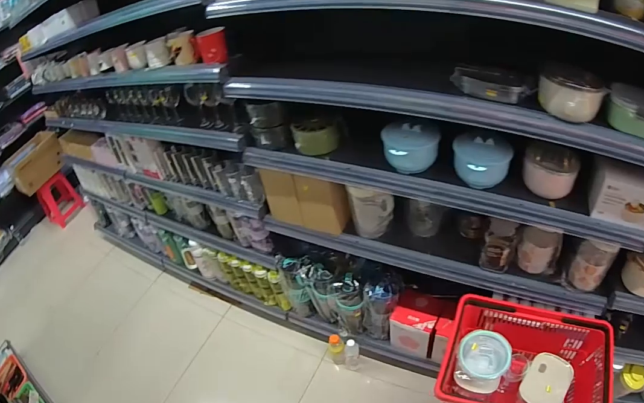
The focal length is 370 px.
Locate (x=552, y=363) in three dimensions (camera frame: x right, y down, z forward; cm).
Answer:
(63.7, 45.6, 82.4)

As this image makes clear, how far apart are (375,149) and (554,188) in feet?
1.619

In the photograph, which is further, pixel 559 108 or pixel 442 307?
pixel 442 307

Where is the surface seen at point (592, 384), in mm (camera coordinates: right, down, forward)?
(760, 523, 755)

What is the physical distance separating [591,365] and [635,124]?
71.2 cm

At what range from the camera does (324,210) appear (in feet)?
3.881

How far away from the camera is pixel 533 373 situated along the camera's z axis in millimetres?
829

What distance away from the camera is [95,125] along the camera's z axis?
1.627 metres

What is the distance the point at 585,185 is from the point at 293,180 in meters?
0.843

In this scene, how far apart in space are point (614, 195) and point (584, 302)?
383 millimetres

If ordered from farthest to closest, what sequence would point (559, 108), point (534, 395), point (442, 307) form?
point (442, 307)
point (534, 395)
point (559, 108)

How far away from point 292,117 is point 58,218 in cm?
277.7

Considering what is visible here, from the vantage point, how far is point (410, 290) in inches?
57.30

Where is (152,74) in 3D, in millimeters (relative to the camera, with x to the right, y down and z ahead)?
(-602, -443, 1157)

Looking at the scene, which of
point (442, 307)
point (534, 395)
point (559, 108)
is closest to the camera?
point (559, 108)

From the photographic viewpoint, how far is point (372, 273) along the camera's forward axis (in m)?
1.354

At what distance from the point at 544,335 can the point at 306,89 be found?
3.162 feet

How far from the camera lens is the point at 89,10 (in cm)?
129.9

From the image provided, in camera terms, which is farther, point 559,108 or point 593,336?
point 593,336

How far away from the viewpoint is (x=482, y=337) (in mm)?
935

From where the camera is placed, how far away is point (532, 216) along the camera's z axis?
826mm

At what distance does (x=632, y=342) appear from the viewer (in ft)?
4.315
